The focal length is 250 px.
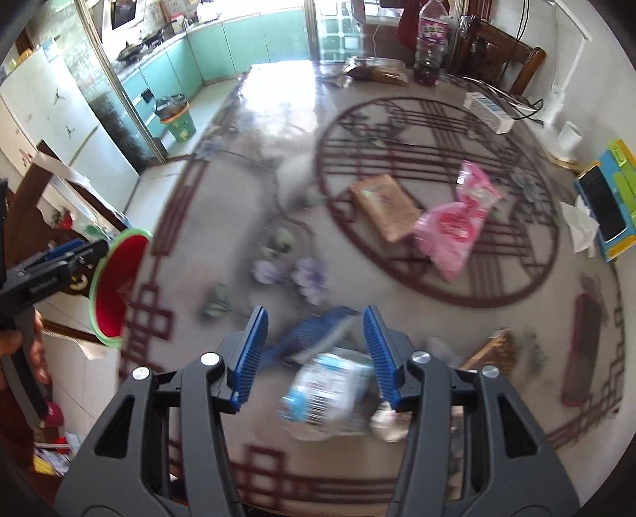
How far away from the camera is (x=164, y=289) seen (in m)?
0.268

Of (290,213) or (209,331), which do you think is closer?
(209,331)

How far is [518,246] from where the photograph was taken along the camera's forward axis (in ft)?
0.832

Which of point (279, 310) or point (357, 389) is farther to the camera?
point (279, 310)

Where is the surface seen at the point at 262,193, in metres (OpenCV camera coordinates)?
(-0.073, -0.076, 0.320)

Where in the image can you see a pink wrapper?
(457, 223)

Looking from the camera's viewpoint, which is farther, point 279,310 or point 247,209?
point 247,209

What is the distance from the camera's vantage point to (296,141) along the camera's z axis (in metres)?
0.364

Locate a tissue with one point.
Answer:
(578, 223)

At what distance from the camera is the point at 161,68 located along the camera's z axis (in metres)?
1.422

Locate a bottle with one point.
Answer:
(429, 44)

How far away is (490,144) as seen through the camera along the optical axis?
0.346 meters

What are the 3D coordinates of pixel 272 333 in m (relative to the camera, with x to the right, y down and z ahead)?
(-0.046, 0.087, 0.238)

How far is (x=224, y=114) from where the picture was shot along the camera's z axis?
0.433 meters

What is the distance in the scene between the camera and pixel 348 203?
0.301m

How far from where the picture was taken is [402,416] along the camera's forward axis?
156 millimetres

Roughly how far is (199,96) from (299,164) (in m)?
2.626

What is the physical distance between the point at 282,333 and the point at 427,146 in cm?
34.7

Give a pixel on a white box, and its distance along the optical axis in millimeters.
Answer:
(487, 111), 353 millimeters

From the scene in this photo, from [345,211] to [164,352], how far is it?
0.283 meters

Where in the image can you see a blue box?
[604,207]

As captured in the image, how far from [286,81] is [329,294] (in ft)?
1.668

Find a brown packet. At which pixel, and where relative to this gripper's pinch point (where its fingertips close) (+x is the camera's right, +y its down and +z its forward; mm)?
(384, 207), offset (75, -84, 138)
